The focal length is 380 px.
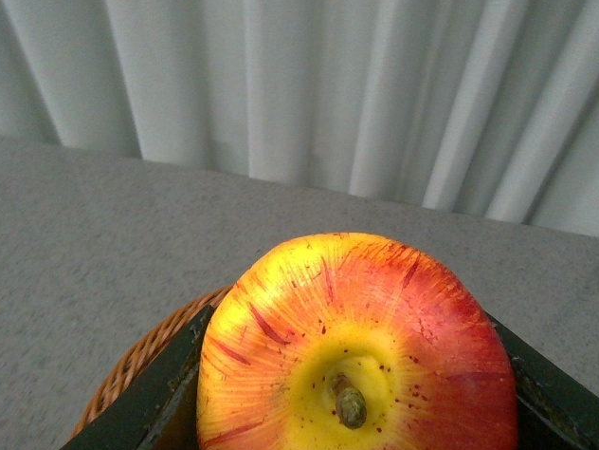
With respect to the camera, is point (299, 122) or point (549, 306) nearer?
point (549, 306)

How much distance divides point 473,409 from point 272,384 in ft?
0.114

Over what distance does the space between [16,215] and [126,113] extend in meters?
0.215

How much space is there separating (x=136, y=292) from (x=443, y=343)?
0.356 metres

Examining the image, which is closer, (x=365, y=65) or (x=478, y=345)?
(x=478, y=345)

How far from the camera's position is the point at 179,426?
0.066 metres

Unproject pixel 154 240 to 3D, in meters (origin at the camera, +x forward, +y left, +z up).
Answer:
(0.428, 0.165, -0.018)

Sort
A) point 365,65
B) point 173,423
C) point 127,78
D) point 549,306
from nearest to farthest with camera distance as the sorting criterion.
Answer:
point 173,423
point 549,306
point 365,65
point 127,78

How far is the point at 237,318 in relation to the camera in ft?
0.233

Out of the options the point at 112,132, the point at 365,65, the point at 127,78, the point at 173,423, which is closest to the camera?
the point at 173,423

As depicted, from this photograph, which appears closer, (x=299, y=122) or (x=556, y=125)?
(x=556, y=125)

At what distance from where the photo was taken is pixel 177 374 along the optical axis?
0.068 m

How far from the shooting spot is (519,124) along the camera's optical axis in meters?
0.435

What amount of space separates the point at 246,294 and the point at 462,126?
425 mm

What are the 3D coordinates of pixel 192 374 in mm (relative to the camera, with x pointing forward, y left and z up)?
(70, 20, -28)

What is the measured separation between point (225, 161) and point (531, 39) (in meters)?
0.411

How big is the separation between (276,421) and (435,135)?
0.460m

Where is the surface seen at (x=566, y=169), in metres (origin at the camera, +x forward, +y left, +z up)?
(0.469, -0.332, 0.069)

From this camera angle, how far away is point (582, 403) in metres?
0.064

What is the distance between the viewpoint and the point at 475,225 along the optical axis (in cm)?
49.0

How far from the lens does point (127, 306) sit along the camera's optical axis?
0.354 m

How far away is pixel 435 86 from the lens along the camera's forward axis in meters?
0.441

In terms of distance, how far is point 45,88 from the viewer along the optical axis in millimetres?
518
